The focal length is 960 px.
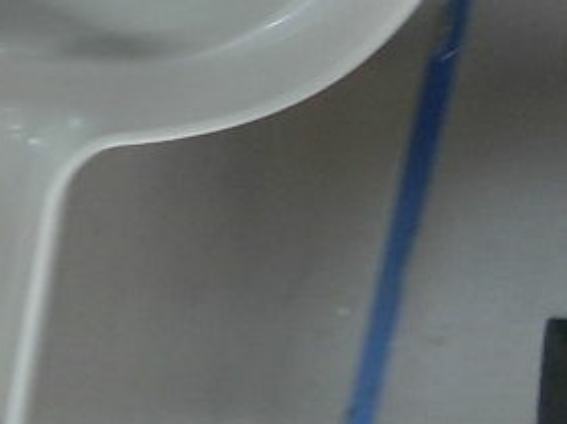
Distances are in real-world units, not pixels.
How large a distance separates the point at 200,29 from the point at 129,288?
0.270ft

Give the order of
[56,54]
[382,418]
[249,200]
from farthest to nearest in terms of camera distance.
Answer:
[382,418] → [249,200] → [56,54]

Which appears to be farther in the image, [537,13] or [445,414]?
[445,414]

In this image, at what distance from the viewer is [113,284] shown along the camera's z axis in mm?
288

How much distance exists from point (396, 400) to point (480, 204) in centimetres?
6.6

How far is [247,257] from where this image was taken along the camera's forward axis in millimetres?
289

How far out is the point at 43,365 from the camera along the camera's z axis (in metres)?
0.294

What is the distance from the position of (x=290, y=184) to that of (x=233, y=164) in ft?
0.059

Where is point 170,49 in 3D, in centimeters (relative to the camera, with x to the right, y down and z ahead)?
(-3.2, -4.5, 26.3)

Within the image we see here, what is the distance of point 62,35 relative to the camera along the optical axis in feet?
0.849

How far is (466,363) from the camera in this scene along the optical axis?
0.303m

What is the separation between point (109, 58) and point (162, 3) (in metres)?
0.022

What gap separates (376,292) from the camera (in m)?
0.295

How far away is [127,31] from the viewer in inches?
10.22

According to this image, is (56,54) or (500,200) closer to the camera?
(56,54)

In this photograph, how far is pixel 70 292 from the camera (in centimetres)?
28.8

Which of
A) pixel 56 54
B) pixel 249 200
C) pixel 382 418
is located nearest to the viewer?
pixel 56 54

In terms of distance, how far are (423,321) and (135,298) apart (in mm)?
87

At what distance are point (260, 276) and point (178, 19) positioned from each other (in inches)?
3.22

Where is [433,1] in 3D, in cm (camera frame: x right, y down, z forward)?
(4.2, -5.9, 26.8)

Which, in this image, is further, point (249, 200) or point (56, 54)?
point (249, 200)

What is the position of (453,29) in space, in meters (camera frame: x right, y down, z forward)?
(0.048, -0.052, 0.272)

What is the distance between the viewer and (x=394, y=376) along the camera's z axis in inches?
11.92
